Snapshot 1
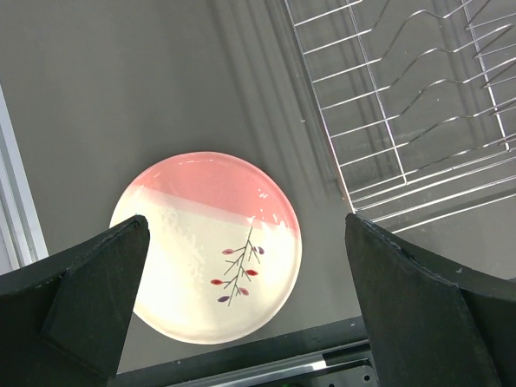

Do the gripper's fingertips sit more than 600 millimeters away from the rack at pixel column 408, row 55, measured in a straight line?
no
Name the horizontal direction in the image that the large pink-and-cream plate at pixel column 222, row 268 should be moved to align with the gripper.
right
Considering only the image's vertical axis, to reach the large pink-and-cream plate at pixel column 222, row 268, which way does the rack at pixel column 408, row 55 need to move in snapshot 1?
down
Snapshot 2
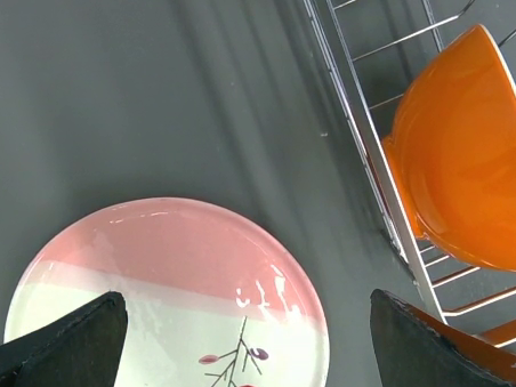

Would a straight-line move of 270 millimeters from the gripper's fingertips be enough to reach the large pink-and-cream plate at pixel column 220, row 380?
yes
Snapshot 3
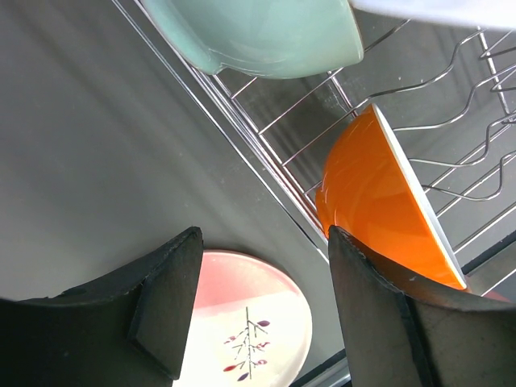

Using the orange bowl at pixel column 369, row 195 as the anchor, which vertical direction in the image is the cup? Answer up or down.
up
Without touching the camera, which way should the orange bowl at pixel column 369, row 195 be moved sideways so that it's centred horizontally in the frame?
left
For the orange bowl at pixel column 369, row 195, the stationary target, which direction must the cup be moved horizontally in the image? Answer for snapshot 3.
right
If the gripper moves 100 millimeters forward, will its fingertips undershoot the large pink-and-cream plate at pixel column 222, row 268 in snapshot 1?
no
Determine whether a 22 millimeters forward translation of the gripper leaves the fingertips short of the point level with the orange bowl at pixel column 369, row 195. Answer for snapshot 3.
no
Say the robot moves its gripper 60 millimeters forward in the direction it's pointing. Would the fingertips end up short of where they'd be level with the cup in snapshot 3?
no
